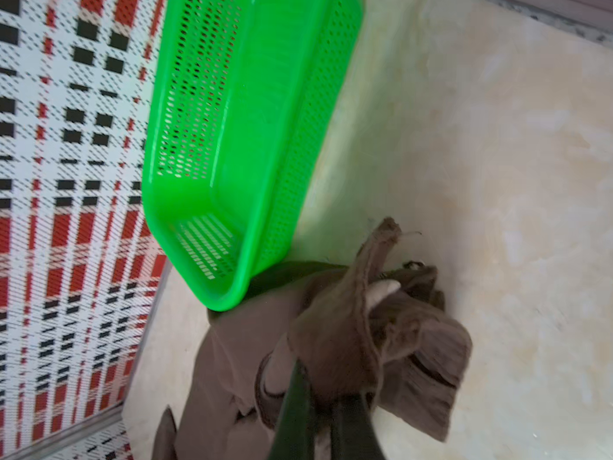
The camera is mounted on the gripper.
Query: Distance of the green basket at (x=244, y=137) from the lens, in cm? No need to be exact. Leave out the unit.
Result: 43
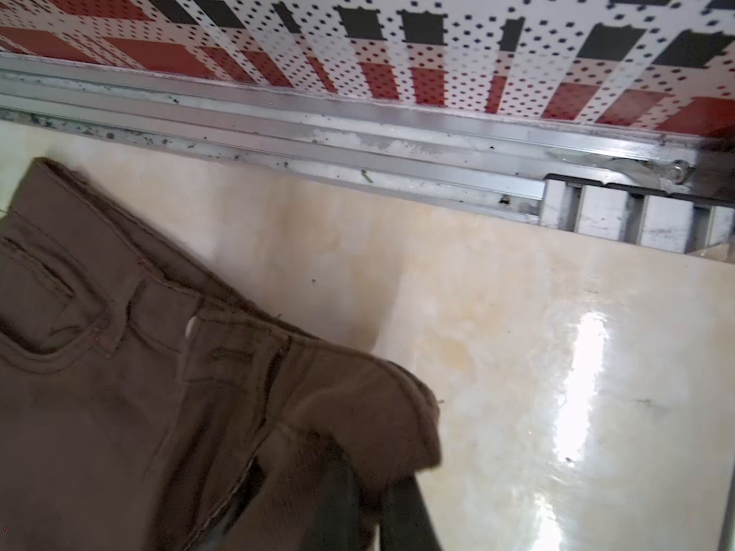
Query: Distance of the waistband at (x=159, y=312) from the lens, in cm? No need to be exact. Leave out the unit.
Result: 20
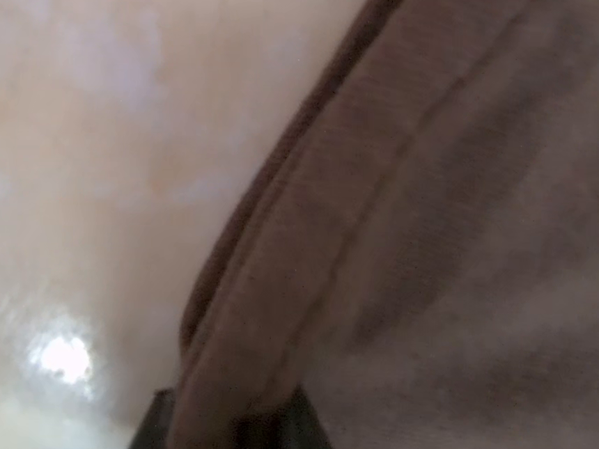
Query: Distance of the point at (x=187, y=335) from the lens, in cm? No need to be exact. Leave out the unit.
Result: 10
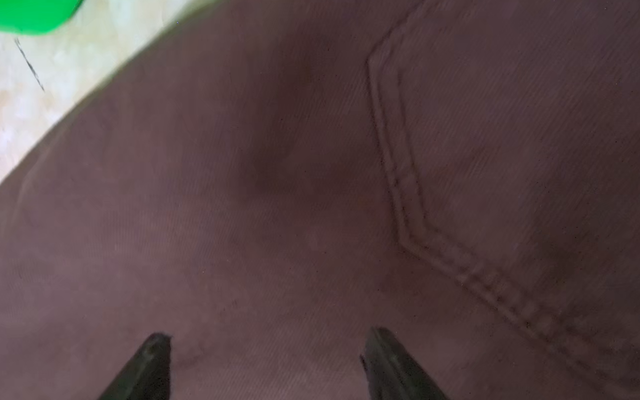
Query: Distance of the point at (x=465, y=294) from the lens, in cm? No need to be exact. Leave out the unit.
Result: 13
